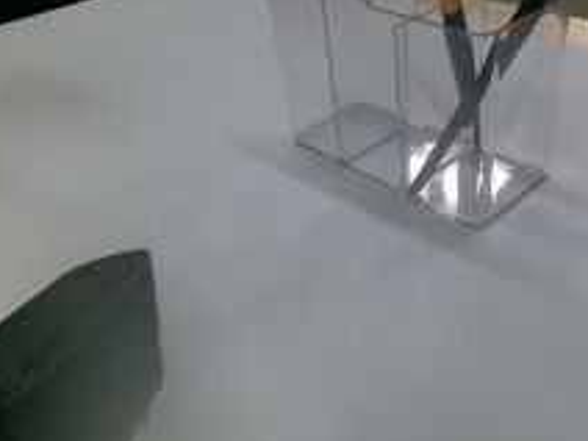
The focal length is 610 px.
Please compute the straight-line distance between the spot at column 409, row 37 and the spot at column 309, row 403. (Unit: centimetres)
14
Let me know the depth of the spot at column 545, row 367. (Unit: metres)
0.19
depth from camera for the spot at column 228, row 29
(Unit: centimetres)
49
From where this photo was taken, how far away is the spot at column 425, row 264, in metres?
0.24
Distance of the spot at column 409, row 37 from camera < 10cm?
no
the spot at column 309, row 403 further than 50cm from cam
no
